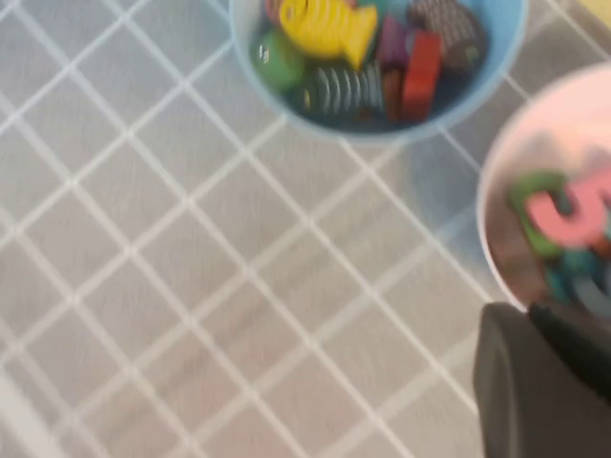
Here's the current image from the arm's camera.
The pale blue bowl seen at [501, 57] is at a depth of 237 mm.
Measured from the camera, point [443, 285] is 271 mm away.
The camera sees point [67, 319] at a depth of 292 mm.
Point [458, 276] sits 270 mm from the camera.
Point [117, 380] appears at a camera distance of 286 mm.
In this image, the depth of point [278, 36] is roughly 247 mm.
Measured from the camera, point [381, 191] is 277 mm away.
